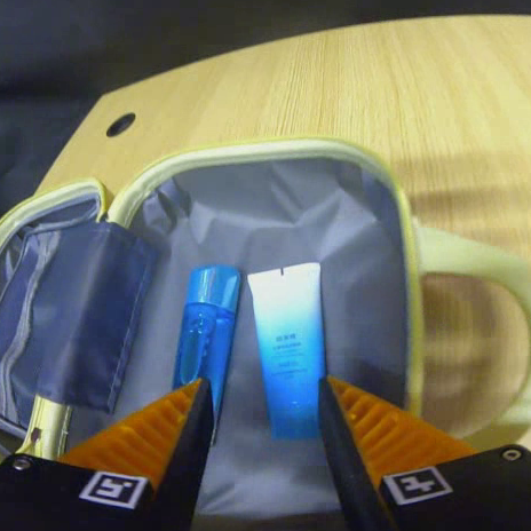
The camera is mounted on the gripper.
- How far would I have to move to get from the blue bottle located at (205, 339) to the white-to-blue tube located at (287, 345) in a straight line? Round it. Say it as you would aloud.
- Two inches.
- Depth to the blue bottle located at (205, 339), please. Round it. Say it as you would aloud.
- Nine inches.
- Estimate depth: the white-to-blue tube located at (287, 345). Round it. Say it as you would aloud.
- Eight inches.
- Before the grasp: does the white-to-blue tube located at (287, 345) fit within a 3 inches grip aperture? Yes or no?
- Yes.
